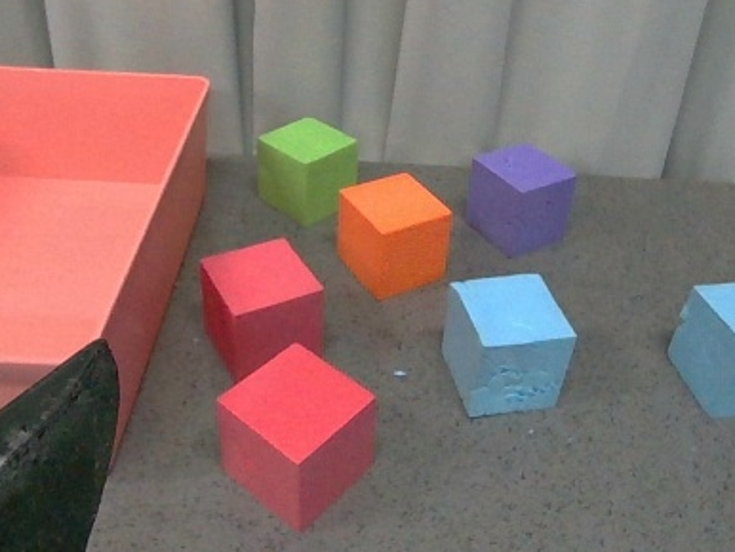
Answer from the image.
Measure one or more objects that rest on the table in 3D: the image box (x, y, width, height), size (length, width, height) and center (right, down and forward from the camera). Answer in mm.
- red cube: [217, 345, 160, 186], [62, 60, 60], [-37, 89, 407] mm
- light blue cube: [442, 274, 135, 143], [64, 54, 62], [82, 47, 474] mm

